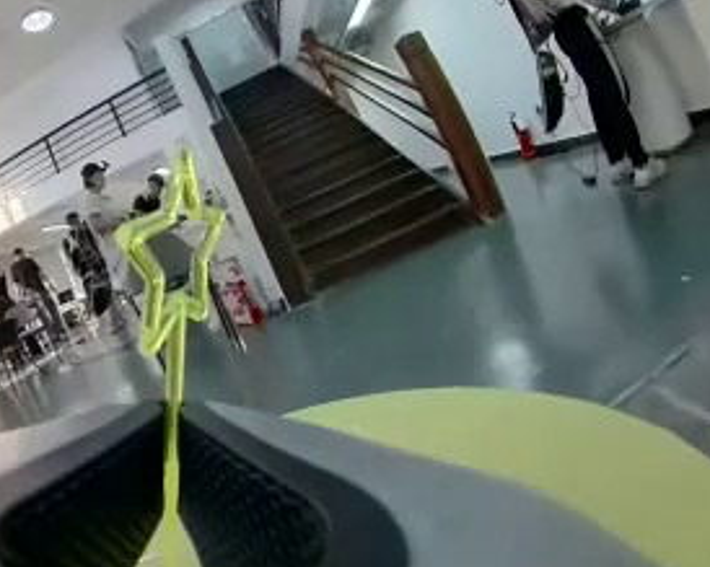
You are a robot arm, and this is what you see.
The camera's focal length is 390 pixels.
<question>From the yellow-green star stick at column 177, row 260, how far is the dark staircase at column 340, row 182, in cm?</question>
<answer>Straight line: 162.4 cm.</answer>
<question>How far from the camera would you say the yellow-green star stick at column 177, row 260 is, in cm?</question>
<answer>It's about 185.1 cm away.</answer>
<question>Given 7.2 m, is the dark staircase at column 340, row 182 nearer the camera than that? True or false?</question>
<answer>true</answer>
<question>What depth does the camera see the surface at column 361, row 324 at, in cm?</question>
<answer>Depth: 189.4 cm.</answer>
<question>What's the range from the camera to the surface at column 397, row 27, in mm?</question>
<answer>Estimated at 4402 mm.</answer>
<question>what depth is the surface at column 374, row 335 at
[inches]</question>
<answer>Roughly 69.0 in.</answer>
